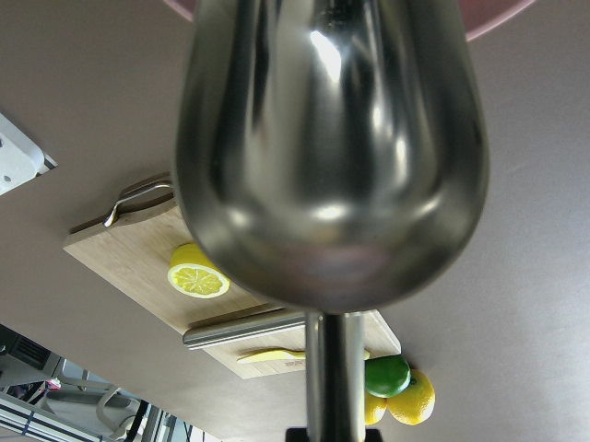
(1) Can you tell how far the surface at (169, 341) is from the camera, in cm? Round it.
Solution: 59 cm.
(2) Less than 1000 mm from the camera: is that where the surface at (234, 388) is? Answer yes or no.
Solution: Yes.
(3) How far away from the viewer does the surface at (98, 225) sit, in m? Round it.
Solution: 0.41 m.
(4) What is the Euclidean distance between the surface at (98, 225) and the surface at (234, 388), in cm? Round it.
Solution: 40 cm.
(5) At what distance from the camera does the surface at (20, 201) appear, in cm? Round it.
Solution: 40 cm.
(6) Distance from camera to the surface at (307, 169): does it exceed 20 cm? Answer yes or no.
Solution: No.
